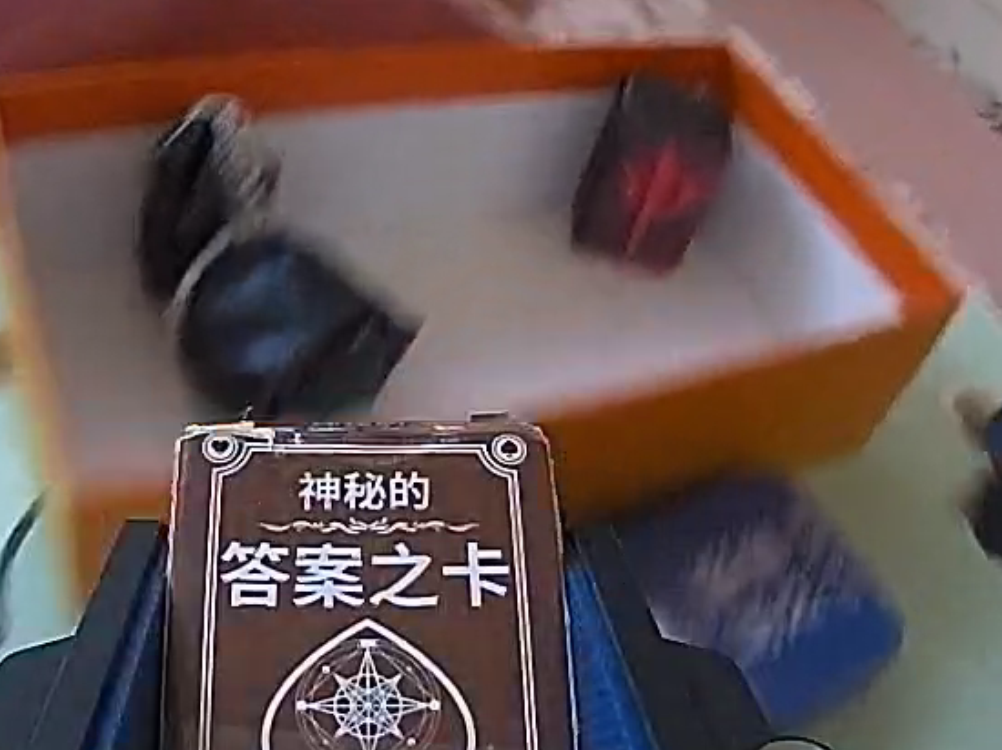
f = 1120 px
Suppose a depth-based mist overlay is applied to the picture. Which of the brown card deck or the blue pack at (766, 585) would be hidden less by the mist? Answer: the brown card deck
Hauling the blue pack at (766, 585) over to the brown card deck, which side of the blue pack at (766, 585) is the trailing side, right or left? Answer: right
To place a cup beside the black-and-blue pack at (274, 293) on the side away from the dark red-marked pack at (651, 170), should it go left or right of the black-and-blue pack at (274, 293) in the image? Answer: left
If a robot mixed up left and right and fetched what it thought was the left one of the brown card deck and the dark red-marked pack at (651, 170) in this image, which would it bring, the brown card deck or the dark red-marked pack at (651, 170)? Answer: the dark red-marked pack
If something moved straight from the lens to each object at the same pace, which trip, to the black-and-blue pack at (274, 293) or the brown card deck, would be slower? Answer: the black-and-blue pack
If this photo were turned upside down, would the black-and-blue pack at (274, 293) show up to the left or right of the blue pack at (766, 585)? Answer: right
